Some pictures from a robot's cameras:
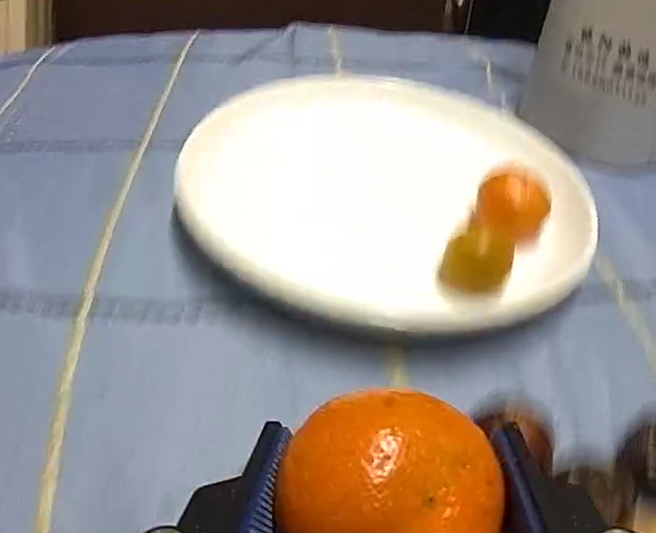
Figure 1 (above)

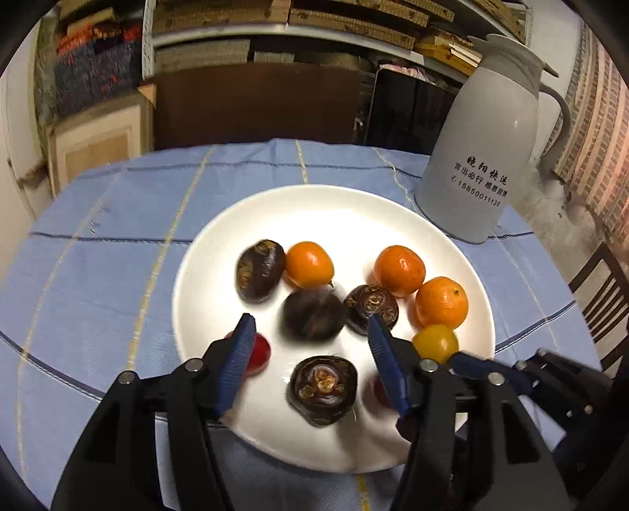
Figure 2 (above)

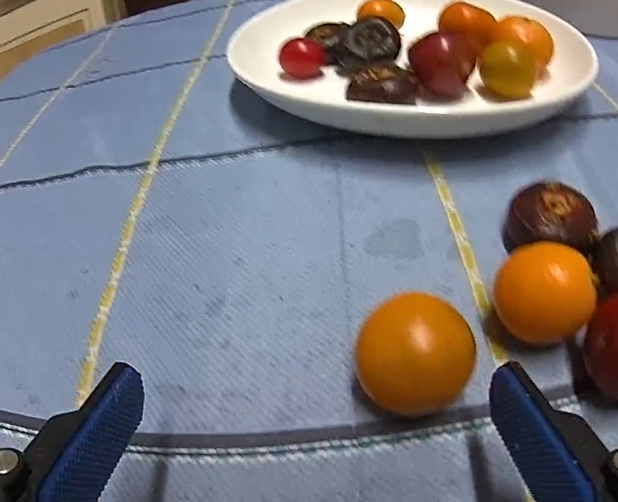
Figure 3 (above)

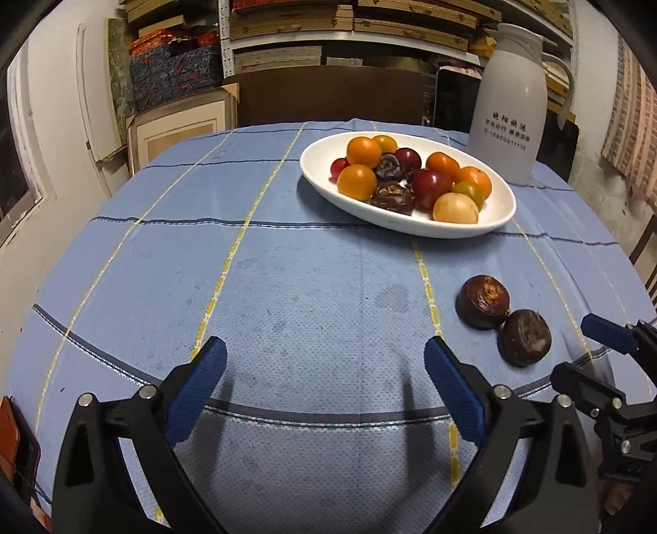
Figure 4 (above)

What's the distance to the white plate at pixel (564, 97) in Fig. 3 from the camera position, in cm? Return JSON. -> {"answer_cm": 19.4}
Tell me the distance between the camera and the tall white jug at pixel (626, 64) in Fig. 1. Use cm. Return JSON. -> {"answer_cm": 38.1}
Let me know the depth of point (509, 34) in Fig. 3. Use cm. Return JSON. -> {"answer_cm": 24.8}
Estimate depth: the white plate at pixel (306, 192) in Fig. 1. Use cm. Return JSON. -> {"answer_cm": 35.3}
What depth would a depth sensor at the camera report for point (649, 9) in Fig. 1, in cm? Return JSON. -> {"answer_cm": 35.2}
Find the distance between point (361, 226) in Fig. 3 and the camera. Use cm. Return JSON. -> {"answer_cm": 19.8}
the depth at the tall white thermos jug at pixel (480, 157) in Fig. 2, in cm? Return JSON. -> {"answer_cm": 21.7}
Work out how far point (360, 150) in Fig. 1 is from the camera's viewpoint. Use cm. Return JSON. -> {"answer_cm": 39.6}
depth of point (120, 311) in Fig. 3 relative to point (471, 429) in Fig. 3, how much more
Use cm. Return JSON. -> {"answer_cm": 5.2}
